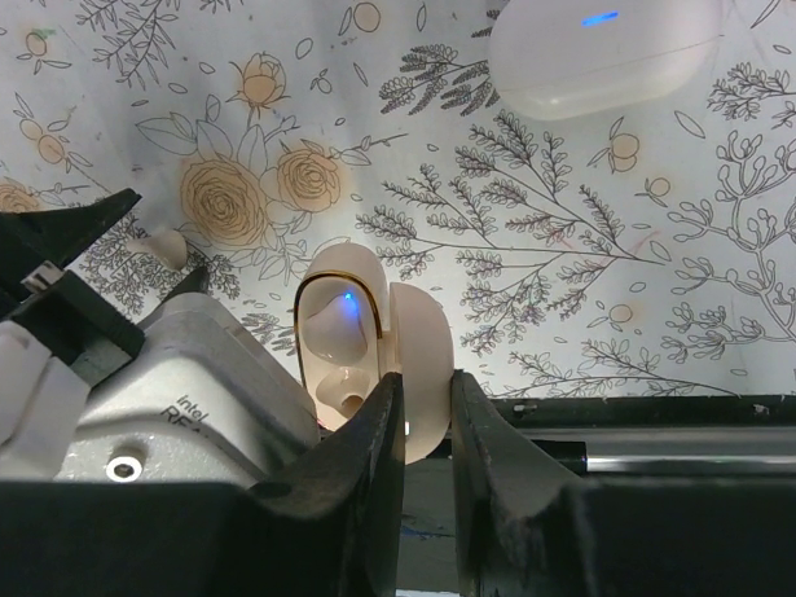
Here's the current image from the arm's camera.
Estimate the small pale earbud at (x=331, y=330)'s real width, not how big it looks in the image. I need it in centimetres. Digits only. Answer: 1.6
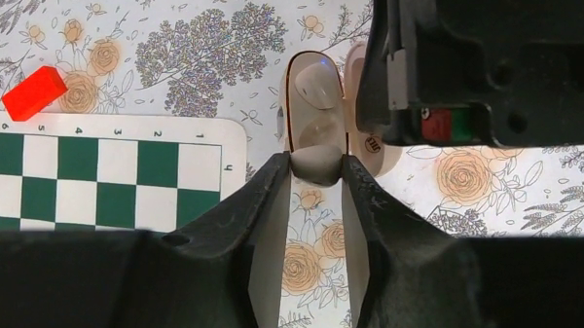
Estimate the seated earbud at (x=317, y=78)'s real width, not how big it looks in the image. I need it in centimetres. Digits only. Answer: 1.5
